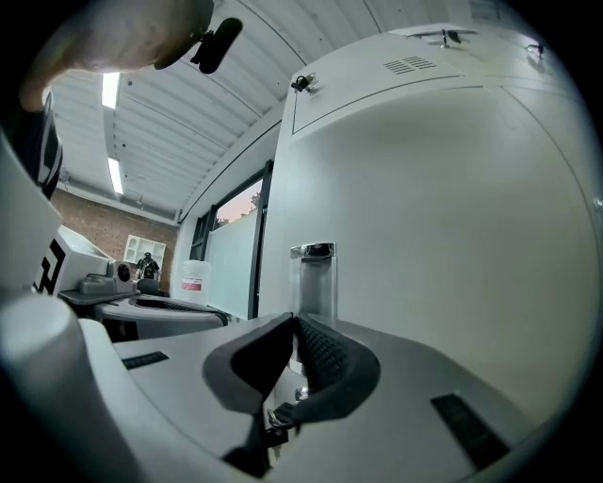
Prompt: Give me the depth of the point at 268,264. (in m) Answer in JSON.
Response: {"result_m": 0.142}

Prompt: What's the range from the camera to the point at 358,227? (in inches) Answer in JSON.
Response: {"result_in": 3.7}

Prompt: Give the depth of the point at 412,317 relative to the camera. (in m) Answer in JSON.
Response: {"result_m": 0.061}

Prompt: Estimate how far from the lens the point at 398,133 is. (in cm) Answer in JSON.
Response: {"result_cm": 8.7}

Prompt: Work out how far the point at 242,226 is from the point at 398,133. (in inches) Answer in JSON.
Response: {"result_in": 67.9}

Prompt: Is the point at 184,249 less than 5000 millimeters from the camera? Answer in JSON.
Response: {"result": true}

